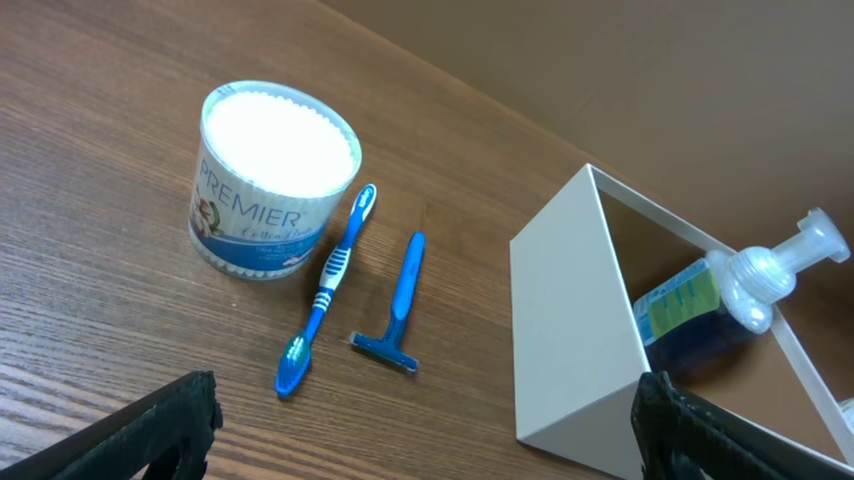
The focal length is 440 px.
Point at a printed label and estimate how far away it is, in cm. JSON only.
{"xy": [259, 227], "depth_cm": 21.7}
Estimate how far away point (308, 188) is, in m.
0.21
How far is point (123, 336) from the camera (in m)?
0.20
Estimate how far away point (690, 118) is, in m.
0.61
